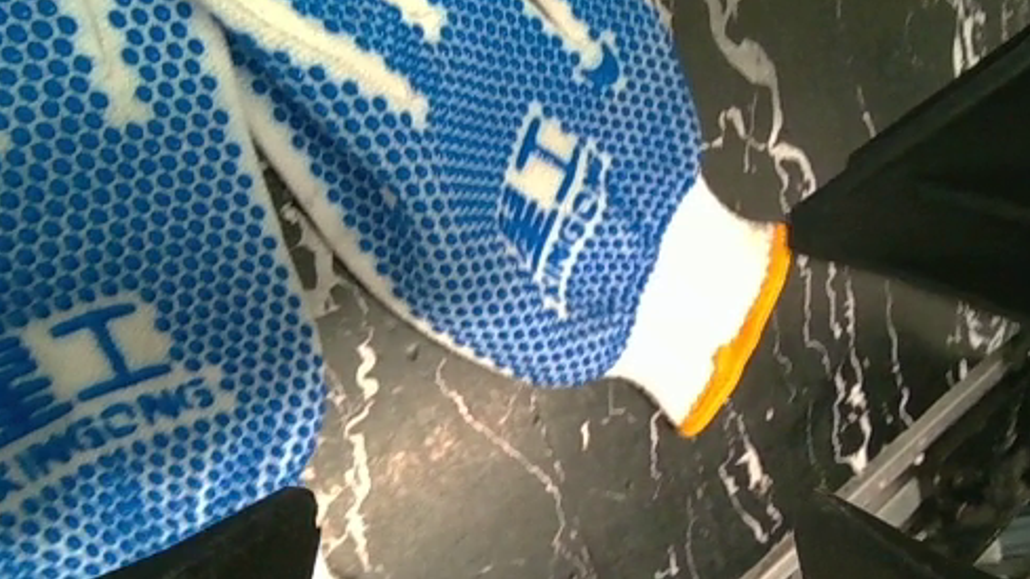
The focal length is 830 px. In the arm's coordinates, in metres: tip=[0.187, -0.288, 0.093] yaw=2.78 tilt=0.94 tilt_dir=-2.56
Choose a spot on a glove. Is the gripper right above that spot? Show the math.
Glove: pixel (483, 129)
Where the gripper would land: (359, 438)
Offset right in the image: about 0.030 m
Offset up in the image: about 0.077 m
Image right, in the arm's axes = (cos(yaw), sin(yaw)) = (cos(2.78), sin(2.78)) = (-0.935, 0.354)
Image up, in the arm's axes = (-sin(yaw), cos(yaw)) = (-0.354, -0.935)
Move = offset right * image right + offset up * image up = 0.030 * (-0.935, 0.354) + 0.077 * (-0.354, -0.935) = (-0.055, -0.061) m
Target = tip + move = (0.187, -0.288) + (-0.055, -0.061) = (0.132, -0.349) m
Distance to move = sqrt((-0.055)^2 + (-0.061)^2) = 0.082 m
Lined up (within 0.02 m)? 0.082 >= 0.02, so no
